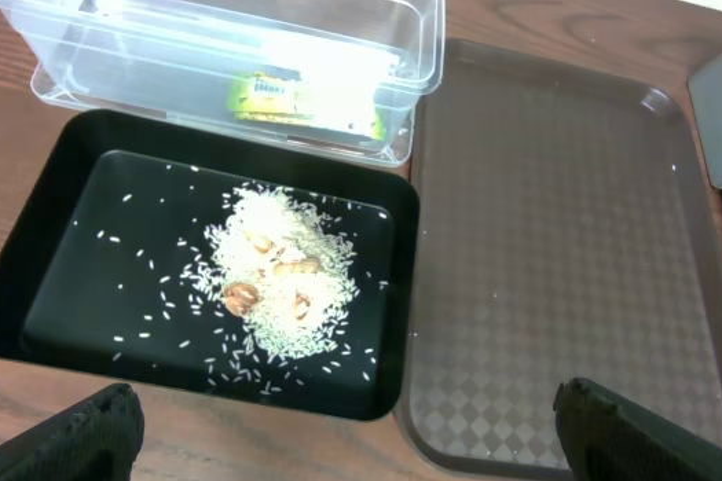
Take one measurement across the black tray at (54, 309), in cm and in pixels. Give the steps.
Physical size: about 19.1 cm
Edges: (178, 387), (223, 138)
Size in the image = sqrt((223 - 178)^2 + (387 - 138)^2) = 253 px
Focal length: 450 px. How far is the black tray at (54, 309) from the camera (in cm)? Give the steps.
Distance from the camera = focal length * physical size / size in the image = 450 * 19.1 / 253 = 34.0 cm
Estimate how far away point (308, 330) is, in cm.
33.6
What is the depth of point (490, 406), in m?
0.34
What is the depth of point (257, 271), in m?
0.34
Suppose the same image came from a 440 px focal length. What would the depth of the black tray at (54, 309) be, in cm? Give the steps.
Distance from the camera = focal length * physical size / size in the image = 440 * 19.1 / 253 = 33.2 cm
